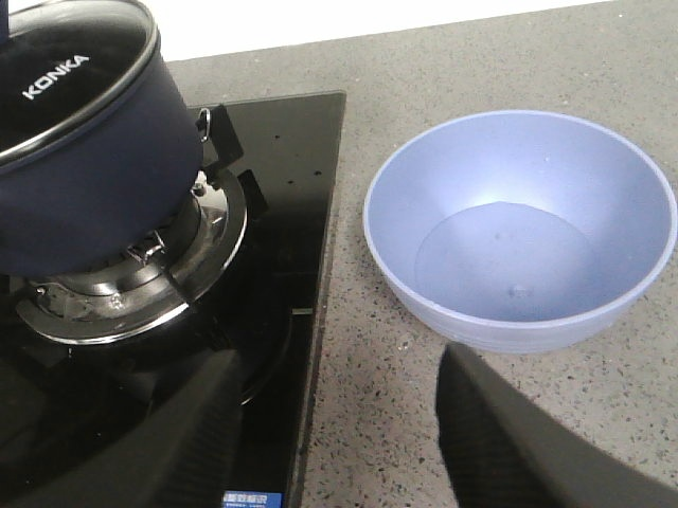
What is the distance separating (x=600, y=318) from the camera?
0.717 ft

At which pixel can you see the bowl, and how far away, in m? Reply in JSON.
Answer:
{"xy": [519, 234], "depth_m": 0.328}

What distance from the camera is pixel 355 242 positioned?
36.4cm

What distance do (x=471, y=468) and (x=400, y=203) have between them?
9.08 inches

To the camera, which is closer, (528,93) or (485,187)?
(485,187)

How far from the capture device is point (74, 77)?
0.848 ft

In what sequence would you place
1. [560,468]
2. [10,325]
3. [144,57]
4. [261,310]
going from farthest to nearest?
[10,325] > [261,310] > [144,57] > [560,468]

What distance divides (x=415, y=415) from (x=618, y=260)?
0.136 m

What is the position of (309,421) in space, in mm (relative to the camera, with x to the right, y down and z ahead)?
(-18, 98, 285)

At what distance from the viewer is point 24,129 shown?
0.779 ft

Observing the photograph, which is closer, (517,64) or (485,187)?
(485,187)

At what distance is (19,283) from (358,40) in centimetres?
38.4

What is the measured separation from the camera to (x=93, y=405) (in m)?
0.312

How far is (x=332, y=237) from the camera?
0.371m

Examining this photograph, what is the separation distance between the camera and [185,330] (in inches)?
13.20

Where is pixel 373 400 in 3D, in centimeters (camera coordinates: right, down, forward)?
(1.7, 8.7, 28.6)

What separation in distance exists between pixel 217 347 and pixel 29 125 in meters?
0.159

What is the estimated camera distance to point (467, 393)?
0.093 meters
